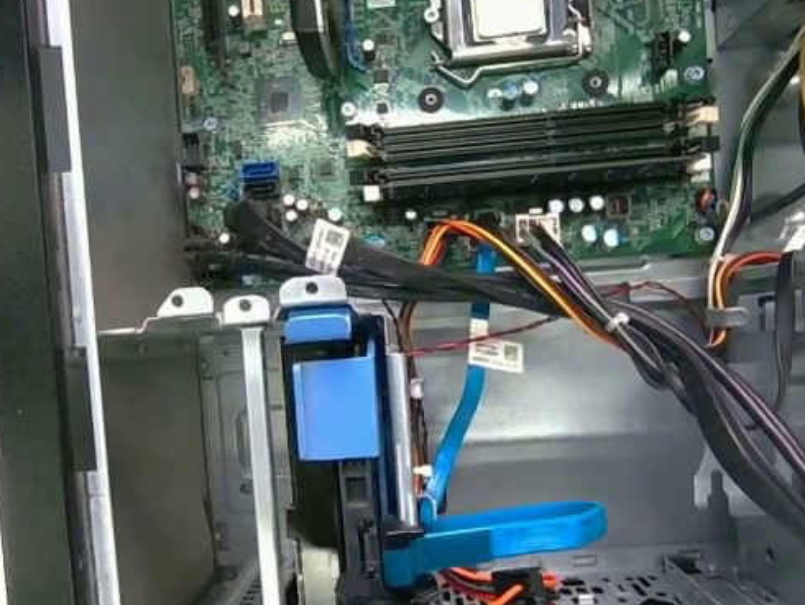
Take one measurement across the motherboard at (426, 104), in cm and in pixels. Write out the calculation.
True span: about 24.4 cm
Edge pixels: (179, 104), (712, 104)
Span in the image = 712 - 179 = 533 px
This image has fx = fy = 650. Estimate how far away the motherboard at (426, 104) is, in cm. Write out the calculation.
Depth = focal length * true span / span in the image = 650 * 24.4 / 533 = 29.8 cm
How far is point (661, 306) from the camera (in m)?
0.306
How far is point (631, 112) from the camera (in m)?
0.291
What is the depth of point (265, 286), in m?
0.319
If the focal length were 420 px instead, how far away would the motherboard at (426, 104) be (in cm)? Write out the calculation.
Depth = focal length * true span / span in the image = 420 * 24.4 / 533 = 19.2 cm
